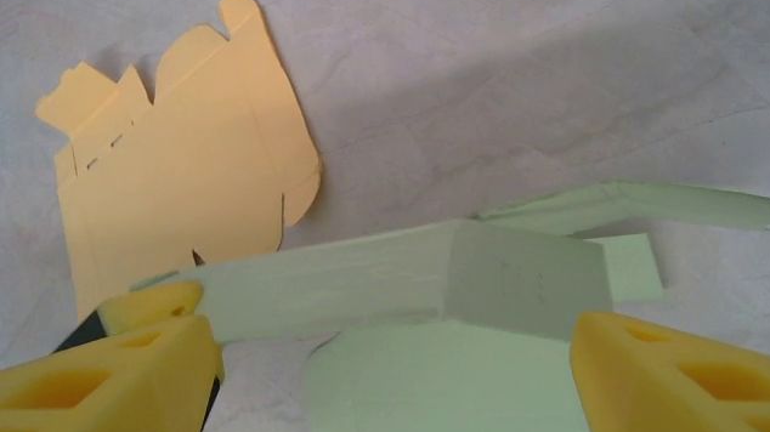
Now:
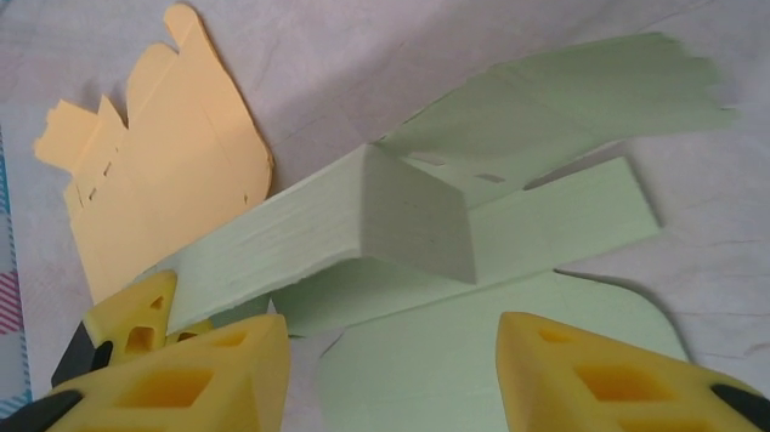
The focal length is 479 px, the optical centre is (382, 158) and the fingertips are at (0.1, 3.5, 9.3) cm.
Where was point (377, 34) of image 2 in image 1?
[459, 67]
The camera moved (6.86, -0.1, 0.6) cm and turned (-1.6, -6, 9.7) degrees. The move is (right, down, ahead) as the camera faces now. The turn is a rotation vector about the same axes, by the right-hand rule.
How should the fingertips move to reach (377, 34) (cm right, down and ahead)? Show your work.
Match in image 1: (459, 67)
Lens distortion: small
With the camera's turn undone = (459, 67) rotated by (1.6, 6, -9.7) degrees = (494, 35)
Disparity in x = 494 - 377 = 117 px
Pixels from centre = 494 - 382 = 112 px
Depth = (focal length · move right - pixels from centre · move ahead) / disparity = (479 · 6.86 - 112 · 0.6) / 117 = (3285.94 - 67.2) / 117 = 3218.74 / 117 = 27.5 cm
Right of the camera = (x - centre x) · depth / focal length = (377 - 382) · 27.5 / 479 = -0.3 cm
Down from the camera = (y - centre y) · depth / focal length = (34 - 158) · 27.5 / 479 = -7.1 cm
Offset = (right, down, depth) - fingertips = (-0.3, -7.1, 27.5) - (0.1, 3.5, 9.3) = (-0.4, -10.6, 18.2) cm
Between the fingers? no
